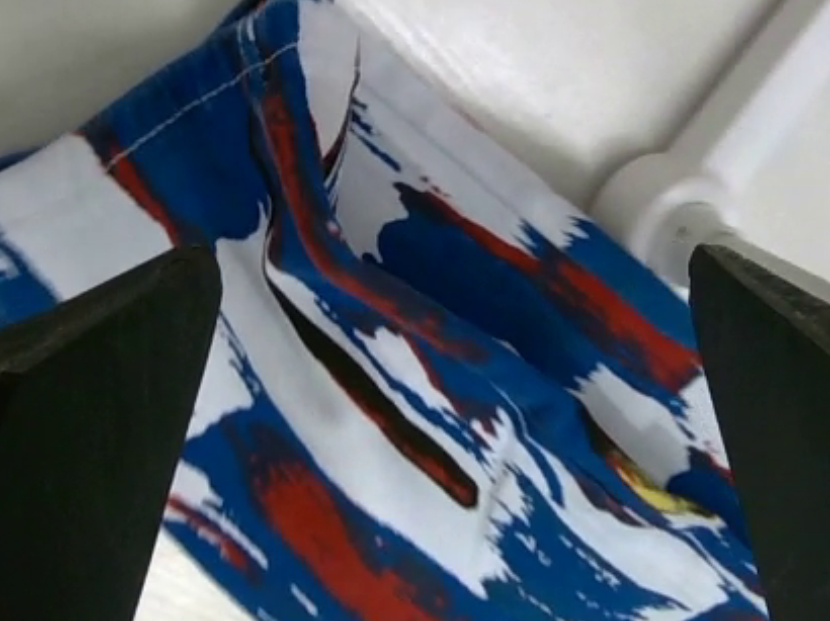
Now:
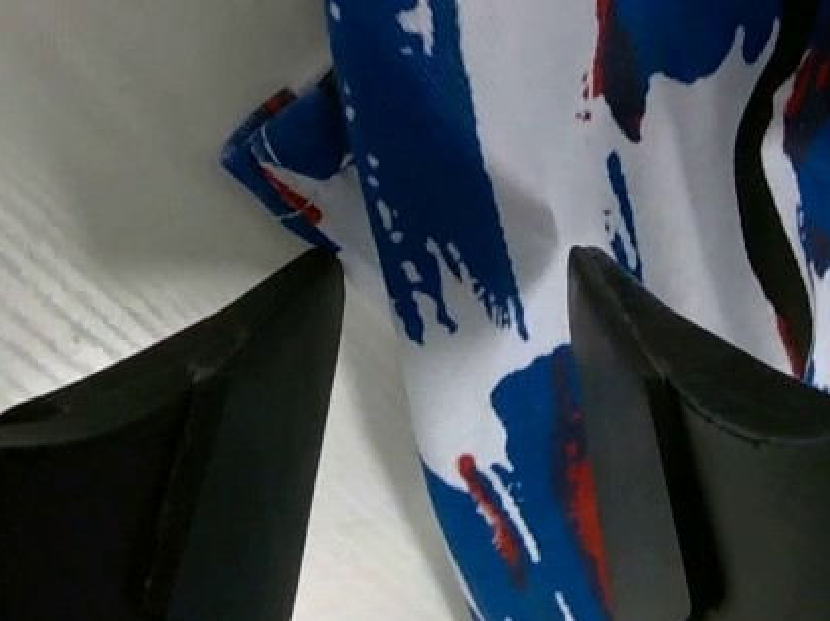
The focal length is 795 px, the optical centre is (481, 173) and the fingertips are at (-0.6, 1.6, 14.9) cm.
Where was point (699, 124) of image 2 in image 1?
[255, 261]
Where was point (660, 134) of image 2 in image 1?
[234, 272]
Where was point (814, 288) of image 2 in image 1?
[366, 345]
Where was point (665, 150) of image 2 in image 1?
[240, 280]
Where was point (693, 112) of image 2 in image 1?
[251, 255]
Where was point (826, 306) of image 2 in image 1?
[396, 354]
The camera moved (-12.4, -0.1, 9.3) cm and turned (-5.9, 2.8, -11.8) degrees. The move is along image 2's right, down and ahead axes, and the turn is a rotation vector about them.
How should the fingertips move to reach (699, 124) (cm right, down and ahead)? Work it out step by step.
Same point in image 1: (255, 261)
Lens distortion: small
Corrected for the turn = (255, 261) rotated by (5.9, -2.8, 11.8) degrees = (208, 127)
Shift in x = 208 - 699 = -491 px
Pixels from centre = 208 - 481 = -273 px
Depth = (focal length * move right - pixels from centre * move ahead) / shift = (795 * (-12.4) - (-273) * 9.3) / (-491) = (-9858 - (-2538.9)) / (-491) = -7319.1 / (-491) = 14.9 cm
Right of the camera = (x - centre x) * depth / focal length = (699 - 481) * 14.9 / 795 = 4.1 cm
Down from the camera = (y - centre y) * depth / focal length = (124 - 173) * 14.9 / 795 = -0.9 cm
Offset = (right, down, depth) - fingertips = (4.1, -0.9, 14.9) - (-0.6, 1.6, 14.9) = (4.7, -2.5, 0.0) cm
Would closing now pinch that exact spot? no
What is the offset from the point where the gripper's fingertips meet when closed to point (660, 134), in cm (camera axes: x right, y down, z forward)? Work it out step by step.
Same point in image 1: (234, 272)
Lens distortion: small
Corrected for the turn = (234, 272) rotated by (5.9, -2.8, 11.8) degrees = (185, 134)
Shift in x = 185 - 660 = -475 px
Pixels from centre = 185 - 481 = -296 px
Depth = (focal length * move right - pixels from centre * move ahead) / shift = (795 * (-12.4) - (-296) * 9.3) / (-475) = (-9858 - (-2752.8)) / (-475) = -7105.2 / (-475) = 15.0 cm
Right of the camera = (x - centre x) * depth / focal length = (660 - 481) * 15.0 / 795 = 3.4 cm
Down from the camera = (y - centre y) * depth / focal length = (134 - 173) * 15.0 / 795 = -0.7 cm
Offset = (right, down, depth) - fingertips = (3.4, -0.7, 15.0) - (-0.6, 1.6, 14.9) = (4.0, -2.3, 0.1) cm
Would closing now pinch that exact spot? no
